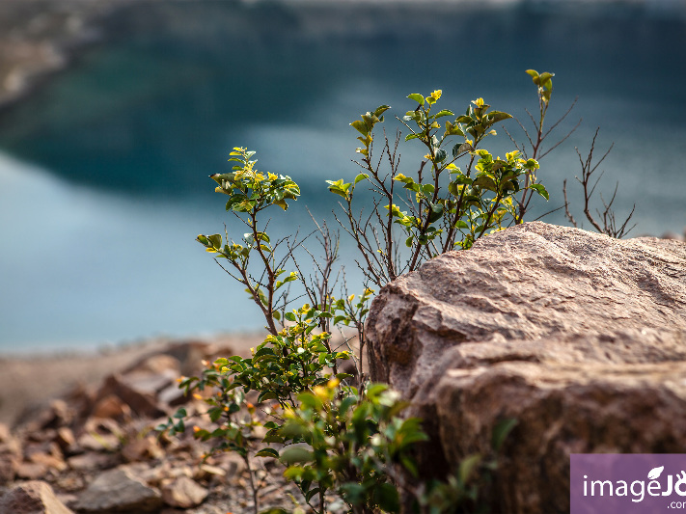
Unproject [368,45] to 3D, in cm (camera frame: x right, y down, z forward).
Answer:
(85, -715, 1939)

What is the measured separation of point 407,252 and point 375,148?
6.50ft

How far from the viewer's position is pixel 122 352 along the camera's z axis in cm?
726

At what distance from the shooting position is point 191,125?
14.6m

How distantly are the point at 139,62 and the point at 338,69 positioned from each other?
7430 mm

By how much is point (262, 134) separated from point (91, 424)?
851 cm

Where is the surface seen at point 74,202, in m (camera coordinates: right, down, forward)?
(-5.43, -1.12, 11.74)

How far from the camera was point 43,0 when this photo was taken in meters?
22.5

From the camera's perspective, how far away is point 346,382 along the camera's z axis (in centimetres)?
201

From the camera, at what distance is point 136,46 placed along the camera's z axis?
69.9ft

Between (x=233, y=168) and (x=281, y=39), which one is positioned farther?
(x=281, y=39)

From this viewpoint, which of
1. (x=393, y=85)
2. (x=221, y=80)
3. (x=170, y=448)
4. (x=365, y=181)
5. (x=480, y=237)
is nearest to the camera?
(x=480, y=237)

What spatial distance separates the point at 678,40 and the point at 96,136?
17078 millimetres

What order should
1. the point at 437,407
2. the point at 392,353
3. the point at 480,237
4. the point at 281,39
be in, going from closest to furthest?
the point at 437,407 < the point at 392,353 < the point at 480,237 < the point at 281,39

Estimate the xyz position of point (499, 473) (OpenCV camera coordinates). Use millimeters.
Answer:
(311, 431, 1132)

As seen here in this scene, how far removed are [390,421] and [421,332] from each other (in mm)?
288

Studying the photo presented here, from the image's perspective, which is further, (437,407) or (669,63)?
(669,63)

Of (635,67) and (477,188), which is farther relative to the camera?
(635,67)

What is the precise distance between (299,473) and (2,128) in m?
17.3

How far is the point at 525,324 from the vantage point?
147cm

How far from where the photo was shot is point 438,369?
52.7 inches

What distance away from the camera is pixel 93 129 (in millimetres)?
15410

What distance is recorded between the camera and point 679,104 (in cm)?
1308
